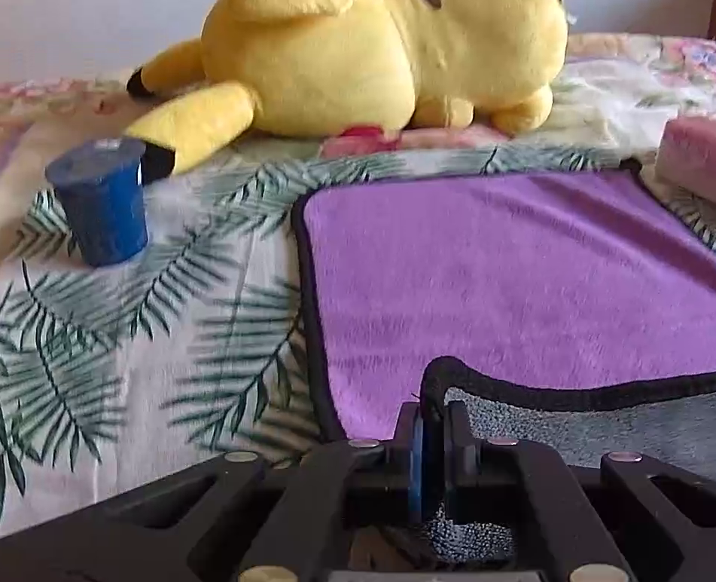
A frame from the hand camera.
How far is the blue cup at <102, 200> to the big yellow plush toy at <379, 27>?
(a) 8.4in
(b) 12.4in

(b) 12.4in

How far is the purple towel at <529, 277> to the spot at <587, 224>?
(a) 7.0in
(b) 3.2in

(b) 3.2in

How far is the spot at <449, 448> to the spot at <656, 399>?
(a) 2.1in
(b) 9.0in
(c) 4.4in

(c) 4.4in

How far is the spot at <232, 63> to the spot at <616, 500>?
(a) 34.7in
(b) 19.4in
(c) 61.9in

(b) 19.4in

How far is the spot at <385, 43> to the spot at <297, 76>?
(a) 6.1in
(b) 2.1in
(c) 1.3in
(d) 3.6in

(d) 3.6in

